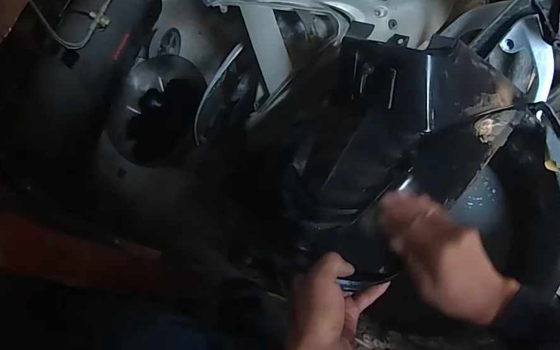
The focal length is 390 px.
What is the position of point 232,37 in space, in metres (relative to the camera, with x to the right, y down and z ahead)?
(-0.130, -0.339, 0.931)

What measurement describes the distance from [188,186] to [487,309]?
2.091 ft

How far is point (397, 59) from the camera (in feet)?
1.35

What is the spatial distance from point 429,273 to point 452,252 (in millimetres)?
28

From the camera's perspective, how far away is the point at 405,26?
712 mm

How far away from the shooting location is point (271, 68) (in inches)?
25.57

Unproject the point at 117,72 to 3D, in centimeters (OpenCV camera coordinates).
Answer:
(-36.6, -20.8, 77.4)

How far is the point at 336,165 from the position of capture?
0.44 metres

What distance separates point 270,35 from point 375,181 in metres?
0.36

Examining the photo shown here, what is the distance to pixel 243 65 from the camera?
29.44 inches

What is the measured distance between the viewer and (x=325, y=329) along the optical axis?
0.972 ft

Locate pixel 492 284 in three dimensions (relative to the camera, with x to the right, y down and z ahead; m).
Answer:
(0.194, 0.109, 0.316)

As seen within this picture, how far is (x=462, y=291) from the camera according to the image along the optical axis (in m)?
0.31

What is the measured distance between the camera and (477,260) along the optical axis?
0.32 metres

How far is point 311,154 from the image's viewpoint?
0.47m
